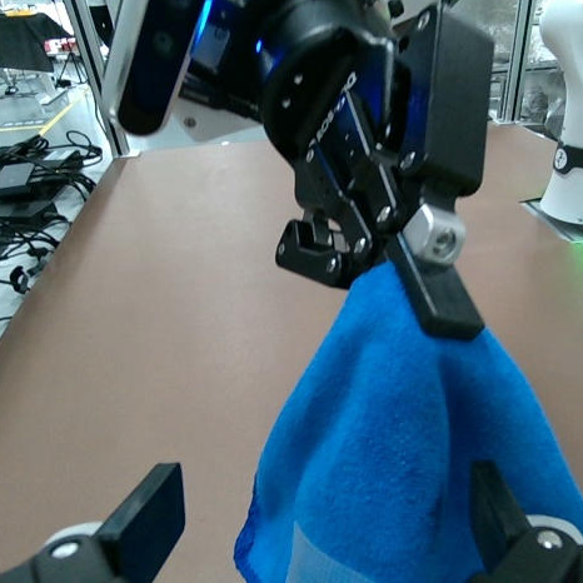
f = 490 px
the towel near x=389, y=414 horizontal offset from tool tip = right: 2.0 centimetres
